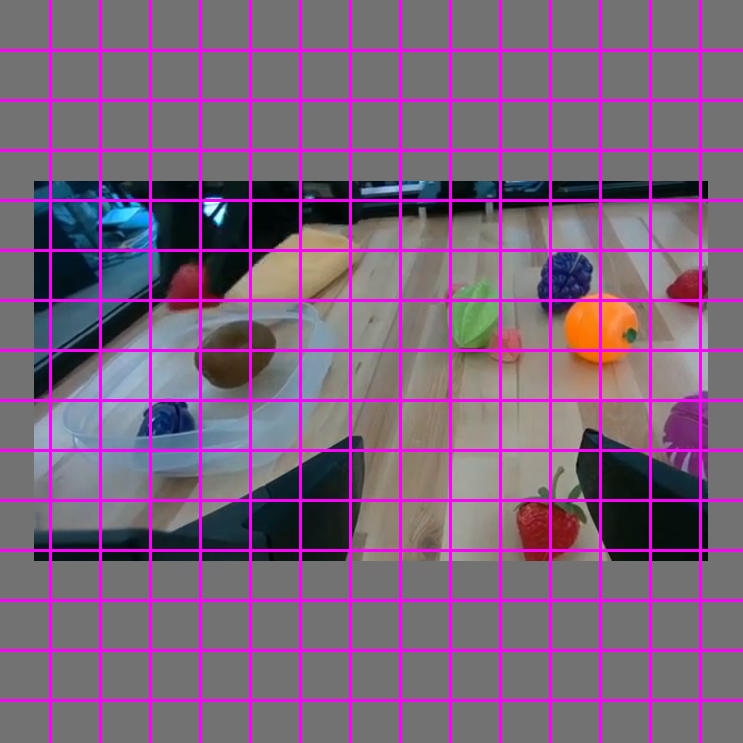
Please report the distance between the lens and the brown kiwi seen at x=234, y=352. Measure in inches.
12 inches

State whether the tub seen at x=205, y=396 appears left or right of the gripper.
left

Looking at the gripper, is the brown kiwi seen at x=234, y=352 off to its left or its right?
left

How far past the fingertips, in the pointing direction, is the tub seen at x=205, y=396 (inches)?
9 inches

